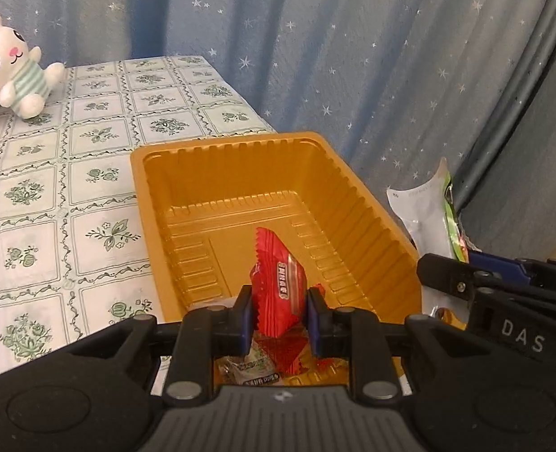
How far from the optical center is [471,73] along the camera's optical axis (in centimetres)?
82.7

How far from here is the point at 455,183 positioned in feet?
3.570

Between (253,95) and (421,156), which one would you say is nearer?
(253,95)

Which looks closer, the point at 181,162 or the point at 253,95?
the point at 181,162

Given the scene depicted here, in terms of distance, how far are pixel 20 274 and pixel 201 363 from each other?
27.1 centimetres

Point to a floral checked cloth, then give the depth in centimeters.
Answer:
(44, 180), 31.0 centimeters

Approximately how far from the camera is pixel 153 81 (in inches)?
20.30

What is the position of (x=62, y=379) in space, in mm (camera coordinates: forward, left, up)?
(57, 47, -34)

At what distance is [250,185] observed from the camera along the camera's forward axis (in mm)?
362

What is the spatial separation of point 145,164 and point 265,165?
129 millimetres

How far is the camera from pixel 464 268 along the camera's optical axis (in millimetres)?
150

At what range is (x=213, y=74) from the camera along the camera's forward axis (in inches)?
22.34

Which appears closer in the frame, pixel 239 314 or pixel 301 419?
pixel 301 419

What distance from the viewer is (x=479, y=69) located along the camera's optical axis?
2.656ft

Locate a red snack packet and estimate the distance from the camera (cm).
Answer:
[277, 284], 12.9 cm

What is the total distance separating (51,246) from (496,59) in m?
1.131

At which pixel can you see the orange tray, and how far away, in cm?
(373,215), 30.3 cm

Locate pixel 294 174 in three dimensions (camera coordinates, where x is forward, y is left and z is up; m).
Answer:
(0.380, -0.019, 0.059)

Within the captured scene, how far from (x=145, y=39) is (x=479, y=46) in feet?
3.002

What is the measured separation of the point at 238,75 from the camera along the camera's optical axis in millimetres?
762
